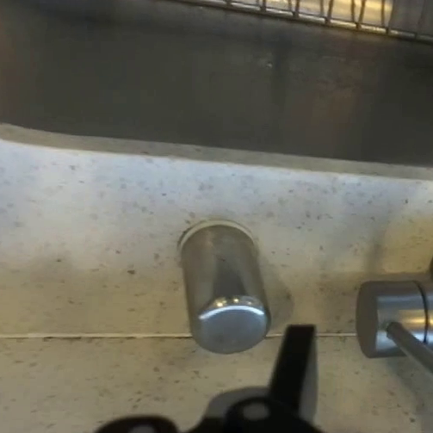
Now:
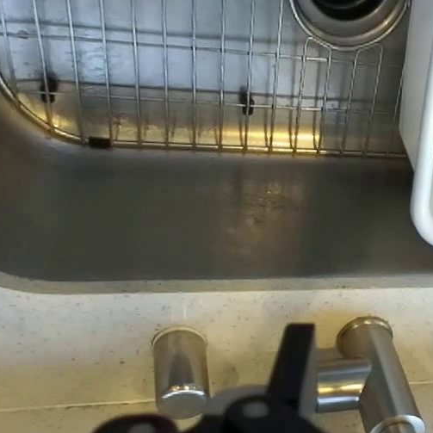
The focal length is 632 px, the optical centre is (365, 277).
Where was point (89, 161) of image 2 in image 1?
[85, 5]
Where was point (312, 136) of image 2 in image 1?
[382, 10]
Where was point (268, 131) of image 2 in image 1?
out of view
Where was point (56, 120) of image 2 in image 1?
out of view
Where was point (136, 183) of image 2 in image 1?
[152, 38]
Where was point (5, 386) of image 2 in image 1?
out of view
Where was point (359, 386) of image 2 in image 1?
out of view
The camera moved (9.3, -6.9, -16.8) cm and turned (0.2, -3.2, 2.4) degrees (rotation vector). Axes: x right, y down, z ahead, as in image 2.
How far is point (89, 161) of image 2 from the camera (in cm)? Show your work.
Match in image 1: (85, 5)
Lens distortion: small
Without the rotation = (85, 5) rotated by (-0.2, 3.2, -2.4) degrees = (116, 25)
Shift in y = 25 − 161 = -136 px
Pixels from centre = 25 − 277 = -252 px
Depth = (focal length × move down − pixels from centre × move ahead) / shift = (632 × (-6.9) − (-252) × (-16.8)) / (-136) = (-4360.8 − 4233.6) / (-136) = -8594.4 / (-136) = 63.2 cm
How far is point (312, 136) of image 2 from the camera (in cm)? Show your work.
Match in image 1: (382, 10)
Lens distortion: small
Without the rotation = (382, 10) rotated by (-0.2, 3.2, -2.4) degrees = (406, 11)
Shift in y = 11 − 136 = -125 px
Pixels from centre = 11 − 277 = -266 px
Depth = (focal length × move down − pixels from centre × move ahead) / shift = (632 × (-6.9) − (-266) × (-16.8)) / (-125) = (-4360.8 − 4468.8) / (-125) = -8829.6 / (-125) = 70.6 cm
